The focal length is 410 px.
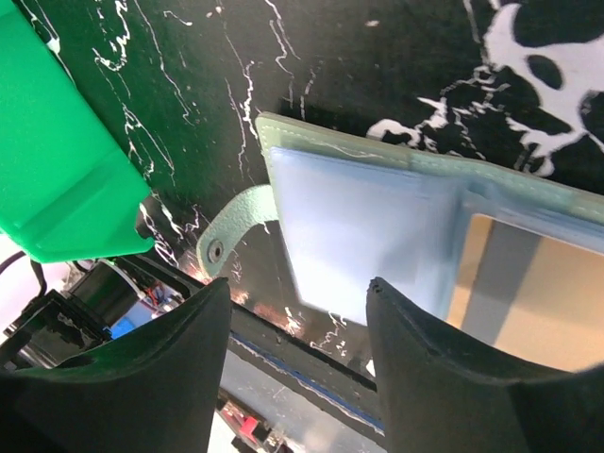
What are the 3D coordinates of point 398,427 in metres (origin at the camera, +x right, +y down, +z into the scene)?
(0.025, 0.052, 0.104)

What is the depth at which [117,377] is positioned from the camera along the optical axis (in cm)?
6.1

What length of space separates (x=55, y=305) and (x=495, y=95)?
42.7 cm

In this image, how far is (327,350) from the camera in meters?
0.291

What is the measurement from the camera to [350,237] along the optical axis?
15.3 centimetres

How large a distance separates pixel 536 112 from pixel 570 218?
2.9 centimetres

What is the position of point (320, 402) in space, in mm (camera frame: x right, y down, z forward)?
(18, 172, 396)

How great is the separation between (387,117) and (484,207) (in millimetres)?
38

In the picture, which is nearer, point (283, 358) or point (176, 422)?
point (176, 422)

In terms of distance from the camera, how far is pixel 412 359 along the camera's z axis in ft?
0.295

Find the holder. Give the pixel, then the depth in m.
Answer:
(354, 221), 0.146 m

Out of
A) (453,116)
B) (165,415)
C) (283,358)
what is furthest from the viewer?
(283,358)

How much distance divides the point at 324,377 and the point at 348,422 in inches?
2.94

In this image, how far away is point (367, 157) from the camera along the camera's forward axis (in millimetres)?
130

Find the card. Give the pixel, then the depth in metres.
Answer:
(562, 302), 0.119 metres

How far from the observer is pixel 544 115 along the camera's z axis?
0.318ft

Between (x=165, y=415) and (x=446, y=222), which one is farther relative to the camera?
(x=446, y=222)

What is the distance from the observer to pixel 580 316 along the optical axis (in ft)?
0.389

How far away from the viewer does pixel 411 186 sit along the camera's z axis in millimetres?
125
